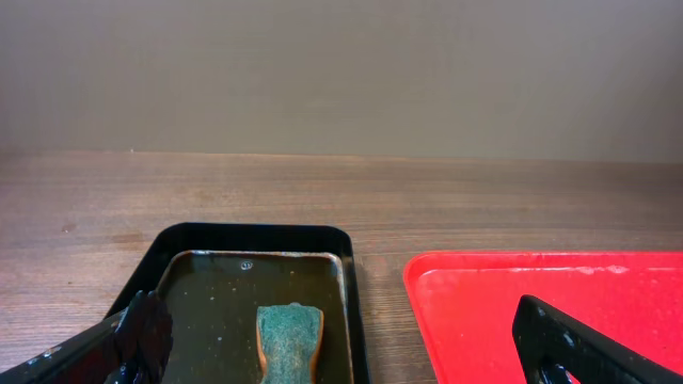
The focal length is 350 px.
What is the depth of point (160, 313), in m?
0.09
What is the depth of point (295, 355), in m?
0.24
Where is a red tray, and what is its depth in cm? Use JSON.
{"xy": [613, 288], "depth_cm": 36.4}
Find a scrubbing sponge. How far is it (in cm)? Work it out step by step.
Pixel: (288, 323)
Opposite edges: (258, 343), (320, 343)
Size in the image = 320 - 258 = 62 px
True size: about 4.5 cm
Distance from the camera = focal length * true size / size in the image = 350 * 4.5 / 62 = 25.4 cm
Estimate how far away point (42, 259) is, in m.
0.35
